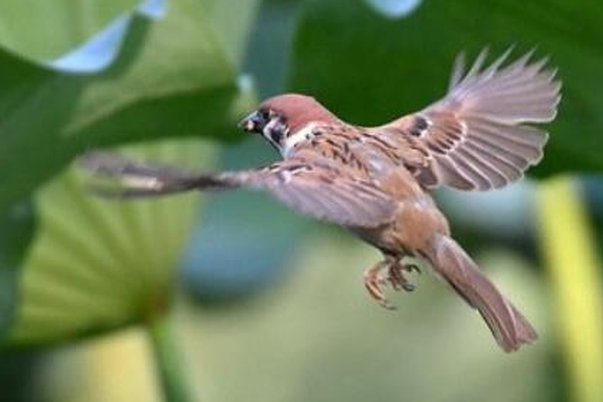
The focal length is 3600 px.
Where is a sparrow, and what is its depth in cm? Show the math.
Position in the image: (389, 175)
Endpoints: (92, 171), (540, 158)
Apparent size = sqrt((540 - 92)**2 + (171 - 158)**2) = 448 px
Physical size ~ 14.0 cm
Distance = focal length * physical size / apparent size = 3600 * 14.0 / 448 = 112.5 cm
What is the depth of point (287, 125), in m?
1.11
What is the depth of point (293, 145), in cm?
111.2
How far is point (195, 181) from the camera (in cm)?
102.5
